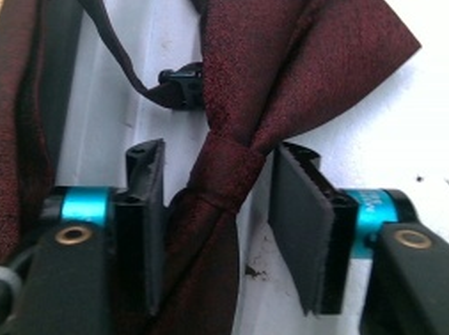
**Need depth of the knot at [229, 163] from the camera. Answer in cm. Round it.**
About 9 cm.

